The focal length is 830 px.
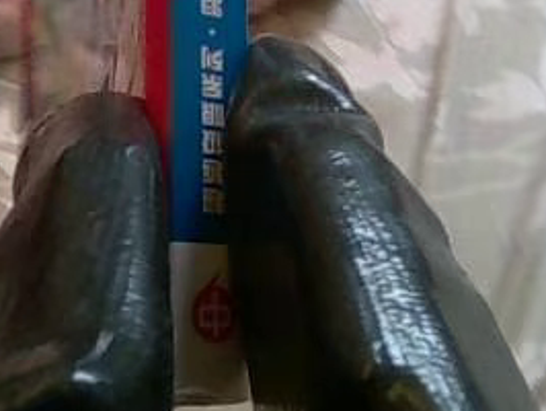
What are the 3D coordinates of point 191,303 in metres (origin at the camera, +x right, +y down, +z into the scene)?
(-0.008, 0.010, 0.082)

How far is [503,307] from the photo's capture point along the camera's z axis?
392mm

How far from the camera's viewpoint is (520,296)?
39.5 centimetres

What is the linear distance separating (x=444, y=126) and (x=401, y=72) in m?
0.040

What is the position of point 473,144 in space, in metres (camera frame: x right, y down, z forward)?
(0.100, -0.032, 0.437)

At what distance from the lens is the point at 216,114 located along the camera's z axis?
83 mm

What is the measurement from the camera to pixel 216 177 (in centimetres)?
8.3

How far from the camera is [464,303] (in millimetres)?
64

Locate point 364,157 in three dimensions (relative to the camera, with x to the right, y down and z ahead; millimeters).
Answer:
(7, -4, 72)

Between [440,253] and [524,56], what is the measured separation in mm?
431

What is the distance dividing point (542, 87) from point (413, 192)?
0.413 meters

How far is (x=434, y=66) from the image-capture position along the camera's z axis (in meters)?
0.462

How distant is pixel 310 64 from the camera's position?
0.085 m

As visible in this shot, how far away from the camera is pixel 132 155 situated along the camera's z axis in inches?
2.83

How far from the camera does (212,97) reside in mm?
83

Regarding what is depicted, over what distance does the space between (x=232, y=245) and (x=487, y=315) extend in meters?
0.026
